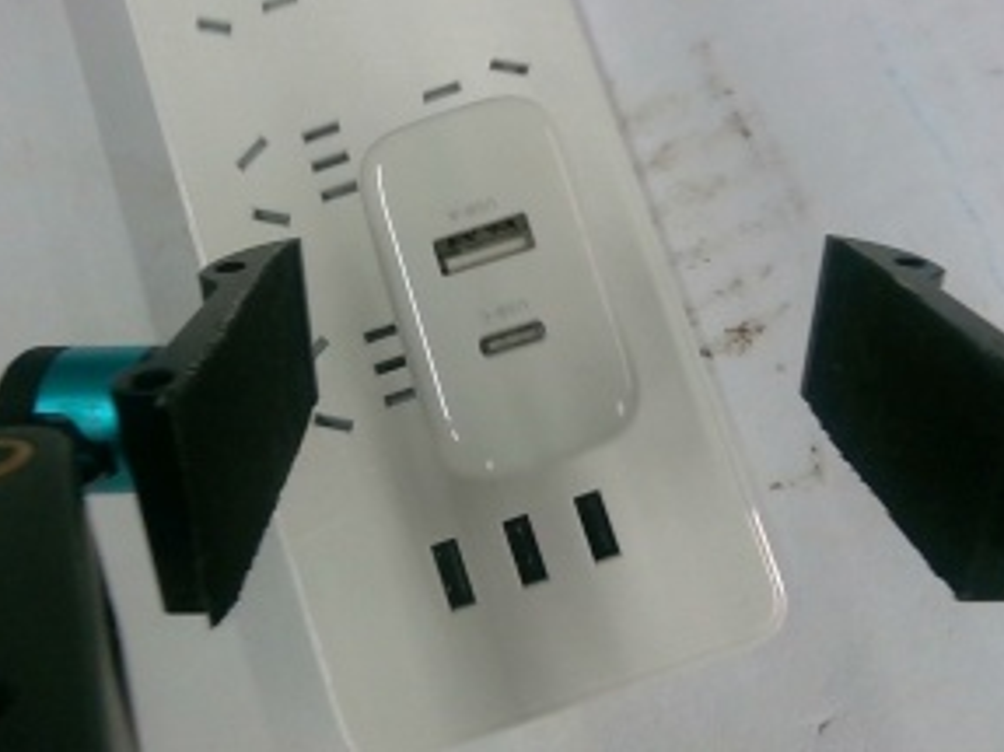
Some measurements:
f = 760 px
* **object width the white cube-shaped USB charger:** 3.8cm
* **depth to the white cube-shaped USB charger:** 14.4cm
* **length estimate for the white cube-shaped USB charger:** 6.9cm
